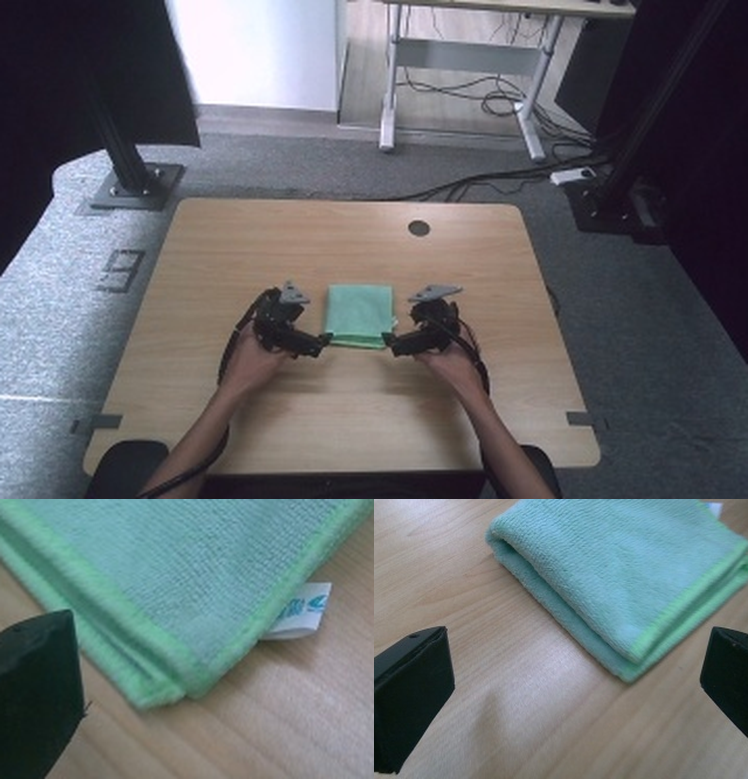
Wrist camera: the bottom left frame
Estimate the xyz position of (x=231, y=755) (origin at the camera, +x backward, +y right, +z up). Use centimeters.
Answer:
(-12.9, 1.3, -3.3)

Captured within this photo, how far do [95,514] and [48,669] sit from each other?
3.11 inches

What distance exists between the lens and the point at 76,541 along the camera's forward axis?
0.462 ft

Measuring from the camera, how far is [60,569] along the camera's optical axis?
0.454ft

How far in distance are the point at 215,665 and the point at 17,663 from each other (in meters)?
0.061

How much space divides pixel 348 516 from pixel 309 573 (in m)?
0.021

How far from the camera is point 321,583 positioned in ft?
0.432

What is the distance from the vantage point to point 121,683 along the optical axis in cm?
13.8

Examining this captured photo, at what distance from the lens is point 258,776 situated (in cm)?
12.6

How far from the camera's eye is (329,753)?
0.407 ft

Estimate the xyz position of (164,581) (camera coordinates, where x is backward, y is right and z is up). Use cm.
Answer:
(-13.2, -0.6, 1.7)

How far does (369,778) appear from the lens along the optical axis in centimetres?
11.9

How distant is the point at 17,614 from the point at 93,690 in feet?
0.133

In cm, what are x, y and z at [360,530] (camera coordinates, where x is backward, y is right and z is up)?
(-14.9, 6.2, 3.8)

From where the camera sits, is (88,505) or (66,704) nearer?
(66,704)

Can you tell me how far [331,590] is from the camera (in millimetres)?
142

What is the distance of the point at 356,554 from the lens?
0.146 m

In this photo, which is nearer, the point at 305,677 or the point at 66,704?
the point at 66,704

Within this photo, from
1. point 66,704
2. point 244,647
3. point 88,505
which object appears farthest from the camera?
point 88,505

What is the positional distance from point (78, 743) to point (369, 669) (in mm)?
89

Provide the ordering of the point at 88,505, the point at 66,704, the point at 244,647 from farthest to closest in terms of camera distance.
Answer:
1. the point at 88,505
2. the point at 244,647
3. the point at 66,704

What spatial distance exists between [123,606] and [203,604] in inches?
0.89
